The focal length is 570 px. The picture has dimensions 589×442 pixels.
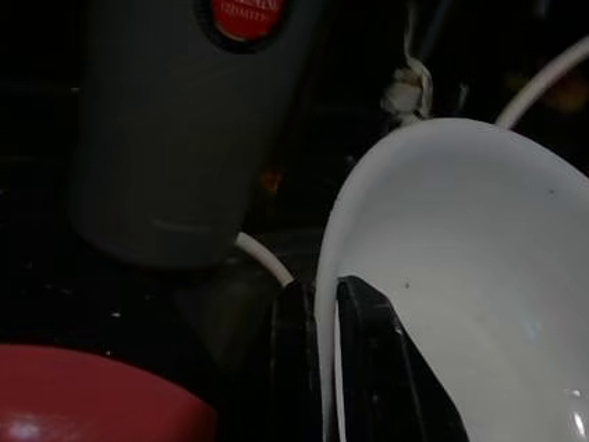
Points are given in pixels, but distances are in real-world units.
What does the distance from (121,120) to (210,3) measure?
0.076 metres

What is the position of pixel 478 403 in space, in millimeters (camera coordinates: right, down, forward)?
(49, 48, 152)

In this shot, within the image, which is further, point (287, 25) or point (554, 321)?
point (287, 25)

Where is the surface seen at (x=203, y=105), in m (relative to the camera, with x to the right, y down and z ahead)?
(-0.045, -0.058, 0.279)

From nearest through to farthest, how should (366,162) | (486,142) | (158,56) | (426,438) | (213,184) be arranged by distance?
(426,438) < (366,162) < (486,142) < (158,56) < (213,184)

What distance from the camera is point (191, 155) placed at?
296mm

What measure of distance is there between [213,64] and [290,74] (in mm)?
50

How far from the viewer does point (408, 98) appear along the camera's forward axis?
50.3 centimetres

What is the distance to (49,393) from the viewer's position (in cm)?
21.6

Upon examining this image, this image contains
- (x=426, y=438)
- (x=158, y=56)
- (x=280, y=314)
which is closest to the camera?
(x=426, y=438)

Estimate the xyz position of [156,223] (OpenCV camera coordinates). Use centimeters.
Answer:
(-7.7, 0.1, 31.7)

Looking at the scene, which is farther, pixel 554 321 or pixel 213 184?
pixel 213 184

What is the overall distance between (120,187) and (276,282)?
0.512 ft

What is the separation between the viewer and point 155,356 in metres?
0.279

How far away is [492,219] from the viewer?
16.3cm

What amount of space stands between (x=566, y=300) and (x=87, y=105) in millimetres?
243

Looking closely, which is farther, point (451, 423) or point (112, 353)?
point (112, 353)

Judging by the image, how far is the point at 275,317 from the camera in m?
0.089

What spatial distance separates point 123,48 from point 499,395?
0.218 m

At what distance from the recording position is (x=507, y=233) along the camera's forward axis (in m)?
0.165

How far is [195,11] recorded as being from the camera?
25.1cm

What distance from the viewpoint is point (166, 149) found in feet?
0.949

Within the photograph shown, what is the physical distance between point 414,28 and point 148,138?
1.006 ft
